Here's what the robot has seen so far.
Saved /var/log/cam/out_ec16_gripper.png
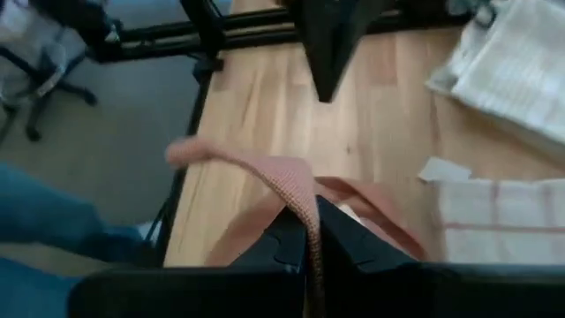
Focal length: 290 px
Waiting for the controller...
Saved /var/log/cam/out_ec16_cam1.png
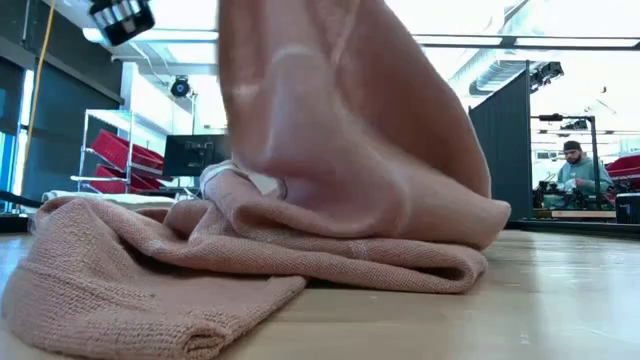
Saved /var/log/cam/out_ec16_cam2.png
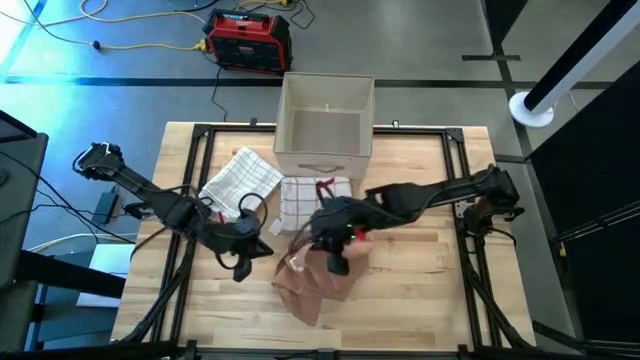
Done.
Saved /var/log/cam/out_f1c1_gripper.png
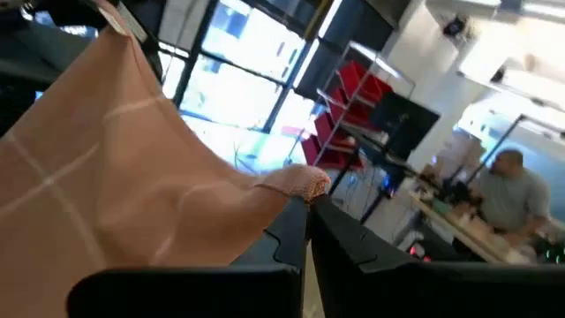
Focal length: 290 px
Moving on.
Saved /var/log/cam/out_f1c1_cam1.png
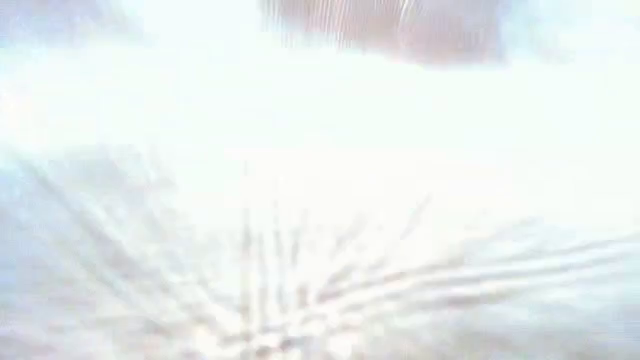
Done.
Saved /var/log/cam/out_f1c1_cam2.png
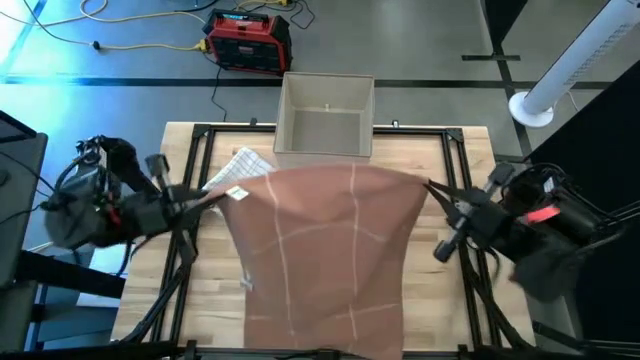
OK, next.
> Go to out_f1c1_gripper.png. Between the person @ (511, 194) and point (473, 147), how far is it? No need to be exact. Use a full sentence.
The estimated distance from the person @ (511, 194) to point (473, 147) is 2125mm.
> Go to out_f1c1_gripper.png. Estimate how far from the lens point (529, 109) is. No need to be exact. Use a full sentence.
Seen from the camera, point (529, 109) lies at a depth of 3946mm.
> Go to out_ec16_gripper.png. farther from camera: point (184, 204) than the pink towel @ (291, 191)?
Yes.
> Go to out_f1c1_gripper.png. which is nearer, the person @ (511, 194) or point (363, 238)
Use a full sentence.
Of the person @ (511, 194) and point (363, 238), the camera is closer to point (363, 238).
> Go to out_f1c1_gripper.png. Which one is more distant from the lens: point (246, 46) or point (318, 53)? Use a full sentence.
Comparing point (318, 53) and point (246, 46), the more distant object is point (318, 53).
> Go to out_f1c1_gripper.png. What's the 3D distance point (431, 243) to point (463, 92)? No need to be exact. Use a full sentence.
The distance separating point (431, 243) and point (463, 92) is roughly 3088mm.
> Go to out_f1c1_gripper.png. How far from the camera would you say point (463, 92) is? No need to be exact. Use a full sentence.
The picture puts point (463, 92) at a depth of 4434mm.
